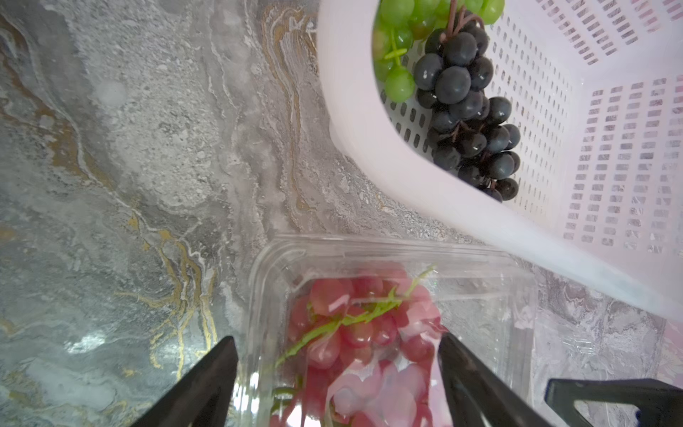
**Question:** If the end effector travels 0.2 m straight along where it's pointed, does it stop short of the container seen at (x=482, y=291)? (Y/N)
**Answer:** N

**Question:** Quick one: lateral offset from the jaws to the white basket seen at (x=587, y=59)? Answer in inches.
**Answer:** From here, 10.3 in to the right.

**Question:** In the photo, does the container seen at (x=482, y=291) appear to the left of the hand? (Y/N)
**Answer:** N

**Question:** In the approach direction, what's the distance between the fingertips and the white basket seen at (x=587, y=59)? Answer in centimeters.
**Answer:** Still 22.8 cm.

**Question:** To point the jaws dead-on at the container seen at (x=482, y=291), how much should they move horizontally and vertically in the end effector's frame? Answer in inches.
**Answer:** Move 5.6 in to the right and 3.4 in down.

